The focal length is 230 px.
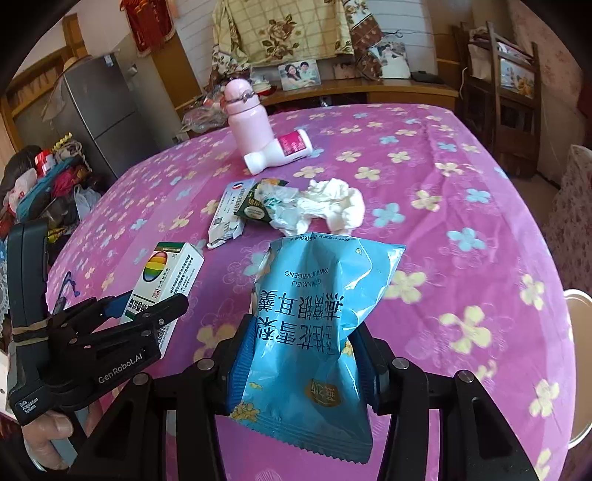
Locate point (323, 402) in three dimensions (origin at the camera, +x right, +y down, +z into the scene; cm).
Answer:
(1.0, 5.6, 7.9)

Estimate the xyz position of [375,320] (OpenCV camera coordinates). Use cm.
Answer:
(6.1, 4.6, 16.9)

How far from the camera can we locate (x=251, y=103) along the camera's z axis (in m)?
0.30

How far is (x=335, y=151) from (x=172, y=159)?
1.963ft

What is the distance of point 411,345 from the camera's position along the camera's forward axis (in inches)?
5.84

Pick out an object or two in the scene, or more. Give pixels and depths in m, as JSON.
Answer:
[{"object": "light blue plastic snack bag", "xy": [315, 318], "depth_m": 0.101}]

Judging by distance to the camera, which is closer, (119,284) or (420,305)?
(420,305)

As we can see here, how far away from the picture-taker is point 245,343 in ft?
0.31

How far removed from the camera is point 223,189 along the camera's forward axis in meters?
0.37

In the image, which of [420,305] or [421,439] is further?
[420,305]

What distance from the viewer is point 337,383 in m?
0.08

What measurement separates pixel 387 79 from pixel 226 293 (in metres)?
1.55

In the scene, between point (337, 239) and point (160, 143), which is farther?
point (160, 143)

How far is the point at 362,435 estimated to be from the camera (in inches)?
2.53

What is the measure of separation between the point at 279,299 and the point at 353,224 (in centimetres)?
13.6

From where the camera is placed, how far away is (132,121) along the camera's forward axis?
1.22 metres

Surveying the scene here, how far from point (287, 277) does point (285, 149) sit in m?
0.28

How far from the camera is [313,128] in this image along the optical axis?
0.46m
